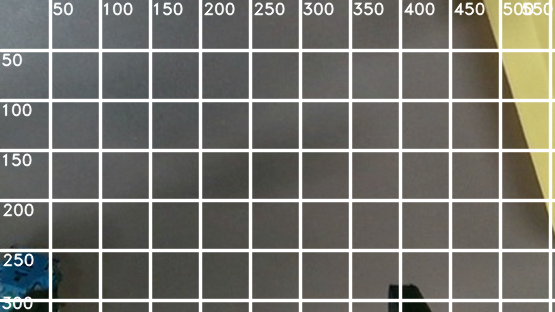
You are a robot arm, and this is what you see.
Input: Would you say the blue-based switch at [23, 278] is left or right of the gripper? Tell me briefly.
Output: In this image, the blue-based switch at [23, 278] sits on the gripper's left.
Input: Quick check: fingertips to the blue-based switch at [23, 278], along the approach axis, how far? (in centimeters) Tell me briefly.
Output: The axial distance from the jaws to the blue-based switch at [23, 278] is 15.7cm.
